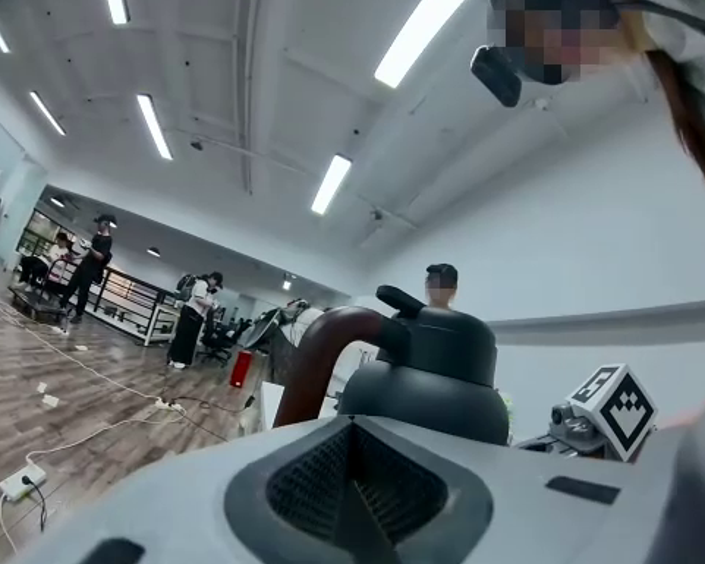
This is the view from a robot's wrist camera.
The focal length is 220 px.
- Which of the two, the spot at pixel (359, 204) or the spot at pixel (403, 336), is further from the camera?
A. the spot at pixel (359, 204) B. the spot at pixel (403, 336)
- A
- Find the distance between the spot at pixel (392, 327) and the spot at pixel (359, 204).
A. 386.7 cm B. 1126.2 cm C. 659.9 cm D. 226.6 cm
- A
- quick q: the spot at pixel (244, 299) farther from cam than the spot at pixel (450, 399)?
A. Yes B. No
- A
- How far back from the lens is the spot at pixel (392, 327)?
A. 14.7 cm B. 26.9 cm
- A
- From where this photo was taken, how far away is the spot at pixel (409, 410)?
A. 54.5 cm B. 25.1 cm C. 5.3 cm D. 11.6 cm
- D
